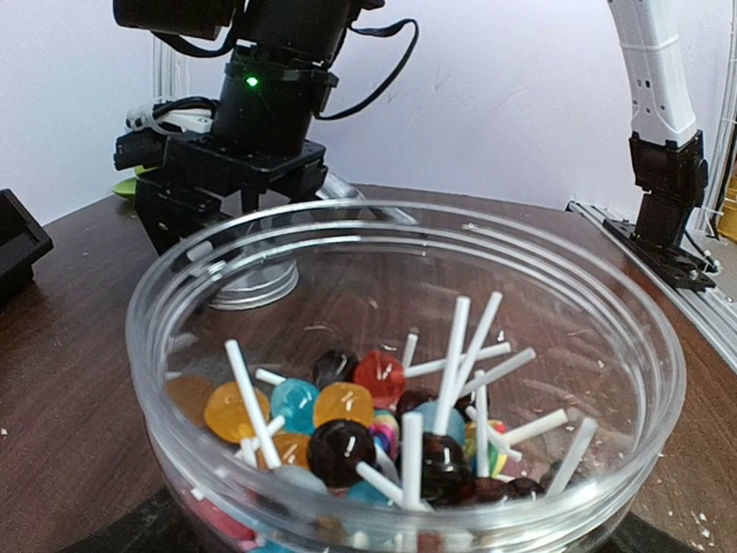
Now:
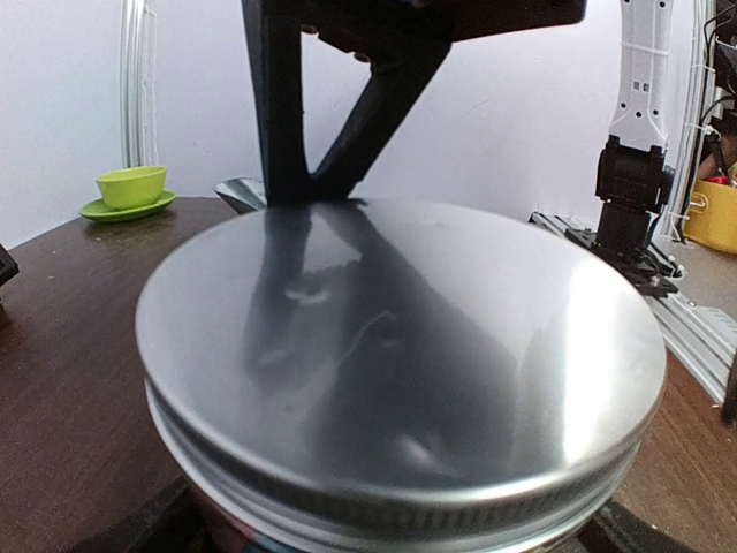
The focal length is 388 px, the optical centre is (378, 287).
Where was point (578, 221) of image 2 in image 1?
[615, 212]
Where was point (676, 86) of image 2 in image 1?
[713, 80]
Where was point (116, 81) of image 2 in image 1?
[149, 61]
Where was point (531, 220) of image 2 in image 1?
[568, 209]
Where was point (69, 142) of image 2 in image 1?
[102, 121]
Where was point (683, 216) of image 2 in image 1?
[717, 211]
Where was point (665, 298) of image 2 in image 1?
[702, 293]
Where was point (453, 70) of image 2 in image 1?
[486, 56]
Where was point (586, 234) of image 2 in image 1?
[624, 225]
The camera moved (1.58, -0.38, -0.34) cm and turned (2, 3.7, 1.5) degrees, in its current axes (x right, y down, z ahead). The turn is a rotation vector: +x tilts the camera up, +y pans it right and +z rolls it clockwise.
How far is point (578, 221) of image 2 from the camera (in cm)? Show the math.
Same point in image 1: (615, 212)
Lens distortion: too large to triangulate
Depth by eye ≈ 60.2 cm
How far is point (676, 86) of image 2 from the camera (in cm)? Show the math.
Same point in image 1: (713, 80)
Lens distortion: too large to triangulate
Depth by eye ≈ 48.8 cm
